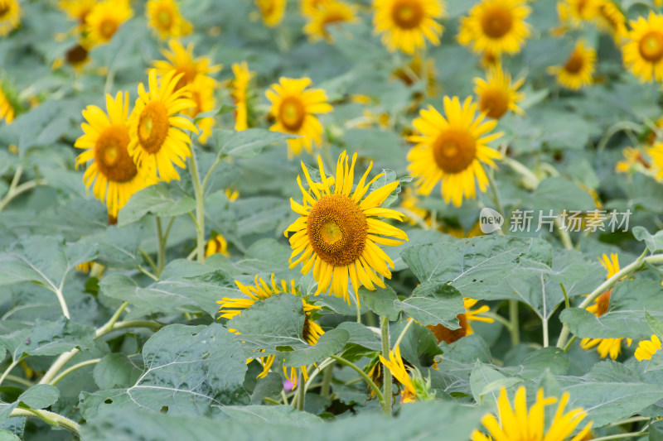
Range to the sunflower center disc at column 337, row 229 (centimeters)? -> 133.7cm
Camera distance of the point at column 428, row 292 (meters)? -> 1.328m
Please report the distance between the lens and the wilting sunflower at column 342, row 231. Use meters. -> 1.332m
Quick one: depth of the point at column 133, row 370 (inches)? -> 59.3in
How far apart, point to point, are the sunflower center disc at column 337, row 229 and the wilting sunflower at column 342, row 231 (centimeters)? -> 0.8cm
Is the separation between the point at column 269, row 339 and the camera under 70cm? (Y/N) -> N
